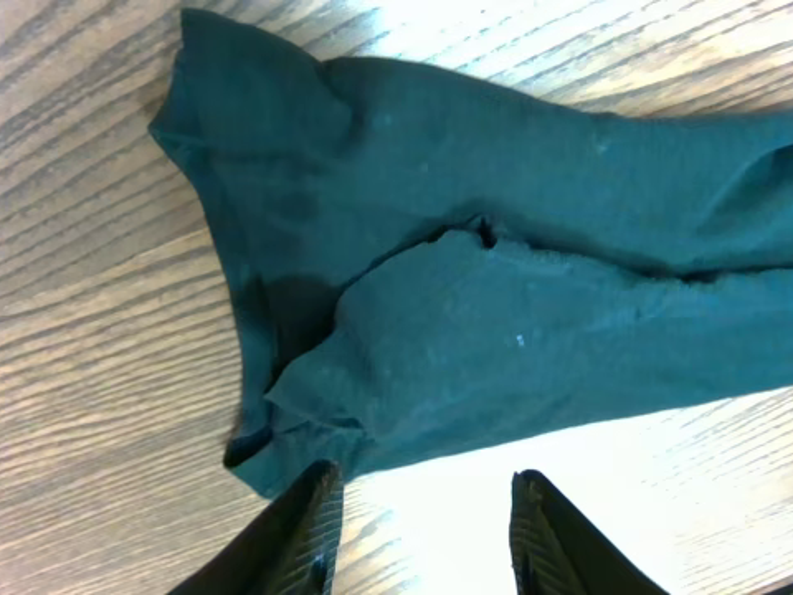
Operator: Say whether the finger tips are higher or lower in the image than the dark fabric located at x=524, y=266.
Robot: Lower
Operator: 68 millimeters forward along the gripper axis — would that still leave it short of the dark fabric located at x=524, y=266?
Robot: Yes
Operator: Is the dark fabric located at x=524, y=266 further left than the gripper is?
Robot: No
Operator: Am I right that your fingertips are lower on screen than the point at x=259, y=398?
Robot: Yes
